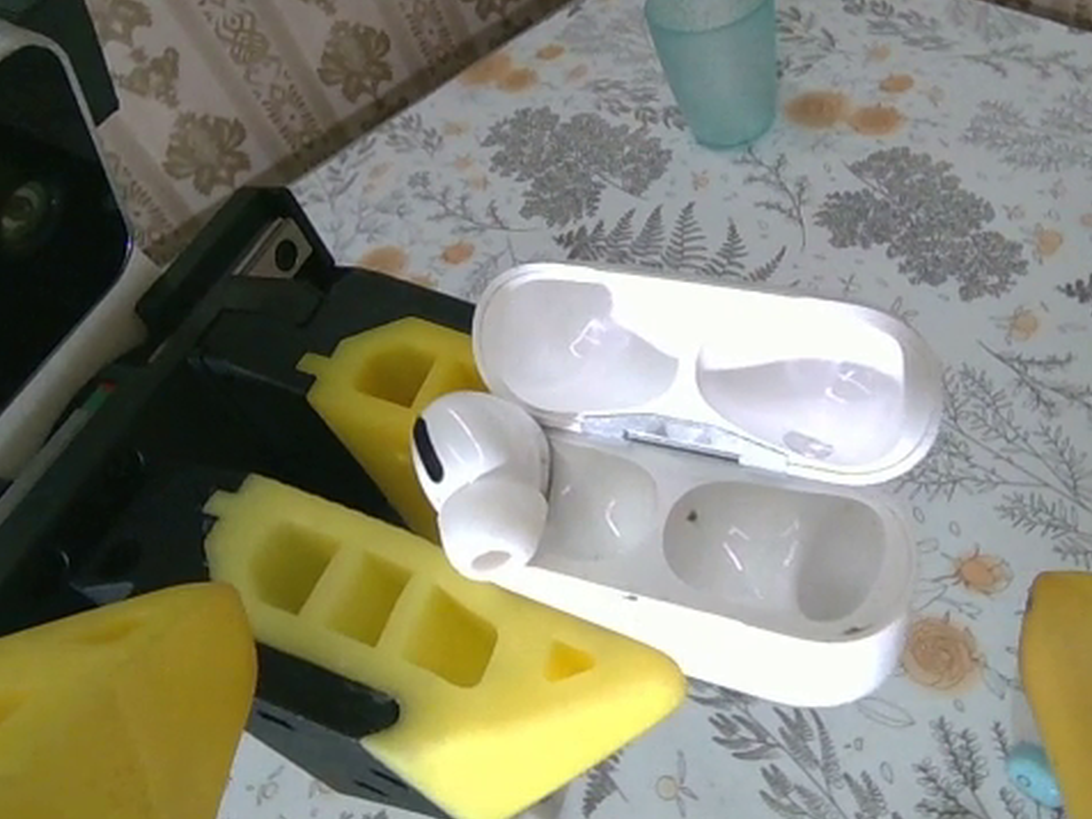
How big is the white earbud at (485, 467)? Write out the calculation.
True span ≈ 2.2 cm
Opposite edges: (460, 393), (519, 564)
Span in the image = √((519 − 460)² + (564 − 393)²) = 181 px
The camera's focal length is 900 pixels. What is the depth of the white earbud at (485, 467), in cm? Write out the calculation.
Distance = focal length × true span ÷ span in the image = 900 × 2.2 ÷ 181 = 10.9 cm
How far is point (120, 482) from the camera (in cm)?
12.7
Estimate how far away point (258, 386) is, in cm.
13.4
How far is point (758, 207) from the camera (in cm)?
54.0
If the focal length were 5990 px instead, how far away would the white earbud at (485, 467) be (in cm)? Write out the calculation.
Distance = focal length × true span ÷ span in the image = 5990 × 2.2 ÷ 181 = 72.8 cm
